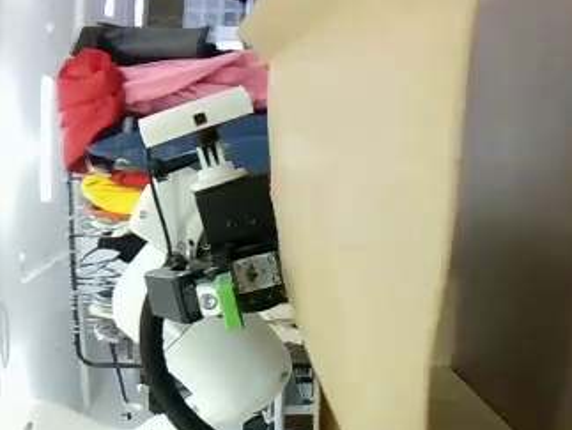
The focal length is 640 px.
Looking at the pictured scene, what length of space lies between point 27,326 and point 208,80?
3492 millimetres

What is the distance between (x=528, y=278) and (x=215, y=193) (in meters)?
0.218

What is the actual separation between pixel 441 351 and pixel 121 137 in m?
1.583

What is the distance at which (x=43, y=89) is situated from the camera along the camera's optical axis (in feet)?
16.574

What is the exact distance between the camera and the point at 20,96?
4513 millimetres

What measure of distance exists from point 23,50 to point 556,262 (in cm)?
494.3

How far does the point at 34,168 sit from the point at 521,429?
16.734ft

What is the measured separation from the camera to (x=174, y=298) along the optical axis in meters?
0.423

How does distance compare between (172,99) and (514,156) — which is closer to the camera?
(514,156)

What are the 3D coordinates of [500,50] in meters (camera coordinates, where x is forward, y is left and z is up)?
(0.308, -0.106, 0.086)

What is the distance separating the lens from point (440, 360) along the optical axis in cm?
39.6

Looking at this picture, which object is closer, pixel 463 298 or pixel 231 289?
pixel 463 298

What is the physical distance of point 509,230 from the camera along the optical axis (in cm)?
30.1

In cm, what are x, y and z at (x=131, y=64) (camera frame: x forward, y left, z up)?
(190.9, 47.2, 46.8)

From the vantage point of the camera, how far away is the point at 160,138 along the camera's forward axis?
1.386 ft

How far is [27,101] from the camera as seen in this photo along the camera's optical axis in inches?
184.46

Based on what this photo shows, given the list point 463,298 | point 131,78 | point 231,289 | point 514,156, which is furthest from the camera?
point 131,78

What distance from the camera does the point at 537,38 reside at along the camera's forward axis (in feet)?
0.876

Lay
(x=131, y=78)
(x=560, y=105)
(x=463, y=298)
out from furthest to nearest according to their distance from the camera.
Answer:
(x=131, y=78) > (x=463, y=298) > (x=560, y=105)

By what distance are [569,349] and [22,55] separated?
4952mm

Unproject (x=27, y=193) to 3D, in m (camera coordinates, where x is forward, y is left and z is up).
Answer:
(4.757, 2.013, 0.211)

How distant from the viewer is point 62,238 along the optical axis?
5.703 meters
